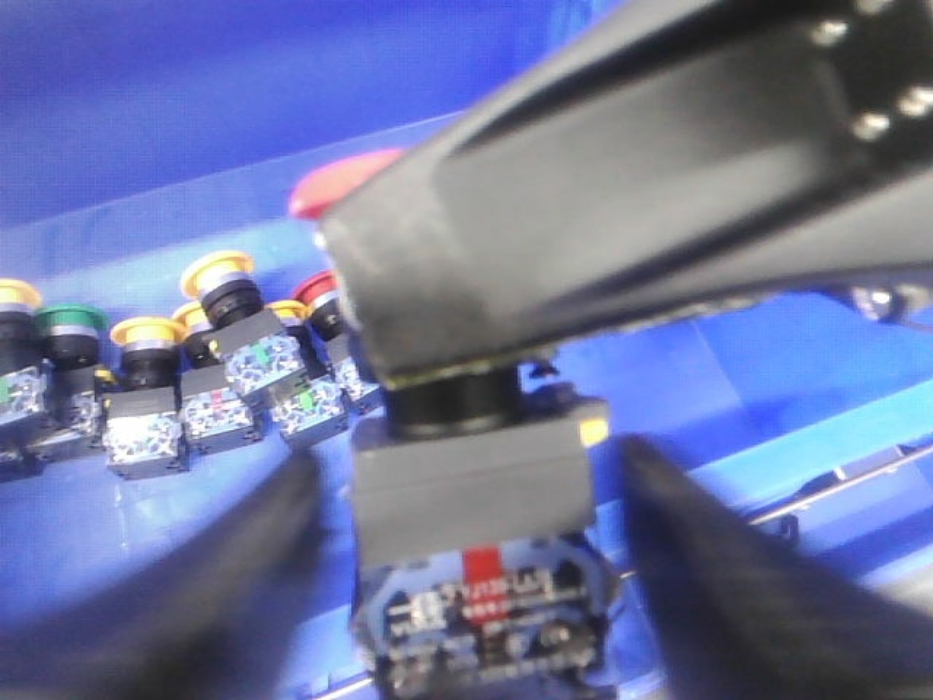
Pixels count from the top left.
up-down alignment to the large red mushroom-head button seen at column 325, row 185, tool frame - 0.054m up
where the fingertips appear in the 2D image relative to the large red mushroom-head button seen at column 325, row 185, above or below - below
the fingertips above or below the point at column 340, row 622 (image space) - above
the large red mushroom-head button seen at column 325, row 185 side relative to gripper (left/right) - left
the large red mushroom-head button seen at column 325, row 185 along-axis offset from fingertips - 0.006m
